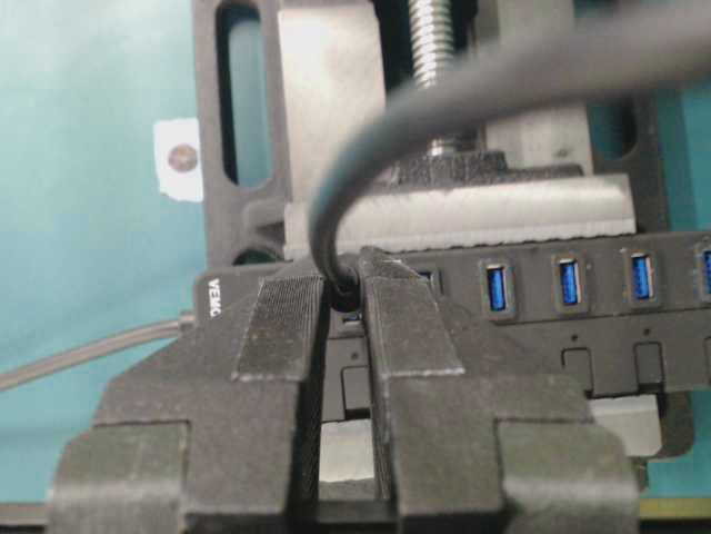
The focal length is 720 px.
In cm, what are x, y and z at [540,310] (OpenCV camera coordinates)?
(5.3, 1.0, 20.3)

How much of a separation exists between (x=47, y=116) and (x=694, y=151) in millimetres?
237

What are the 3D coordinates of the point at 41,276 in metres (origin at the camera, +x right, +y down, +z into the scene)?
(-0.111, 0.000, 0.258)

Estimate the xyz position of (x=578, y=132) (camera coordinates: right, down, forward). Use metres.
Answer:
(0.074, -0.047, 0.234)

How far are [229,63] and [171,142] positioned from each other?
3.6 cm

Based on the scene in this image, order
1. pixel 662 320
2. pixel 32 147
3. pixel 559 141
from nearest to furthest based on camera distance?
pixel 662 320
pixel 559 141
pixel 32 147

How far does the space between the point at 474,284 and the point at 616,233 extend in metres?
0.04

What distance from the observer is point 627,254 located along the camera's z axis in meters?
0.20

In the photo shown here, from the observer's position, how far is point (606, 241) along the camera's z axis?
205 mm

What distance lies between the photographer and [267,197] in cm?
25.0

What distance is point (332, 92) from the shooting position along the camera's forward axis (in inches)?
9.20

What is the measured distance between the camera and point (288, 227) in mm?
205

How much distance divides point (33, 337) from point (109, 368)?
29 millimetres

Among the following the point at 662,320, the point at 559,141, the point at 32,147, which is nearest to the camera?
the point at 662,320

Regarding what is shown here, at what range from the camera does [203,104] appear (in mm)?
256

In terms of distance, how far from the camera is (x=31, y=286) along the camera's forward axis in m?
0.26

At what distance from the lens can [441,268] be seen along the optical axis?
20.4cm

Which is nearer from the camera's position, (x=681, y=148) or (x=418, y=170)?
(x=418, y=170)

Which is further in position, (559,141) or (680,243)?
(559,141)

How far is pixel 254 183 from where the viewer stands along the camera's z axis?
0.26 metres

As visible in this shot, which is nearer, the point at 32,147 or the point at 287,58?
the point at 287,58

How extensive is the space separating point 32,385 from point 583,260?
0.625 feet

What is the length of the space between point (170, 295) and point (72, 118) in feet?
0.24
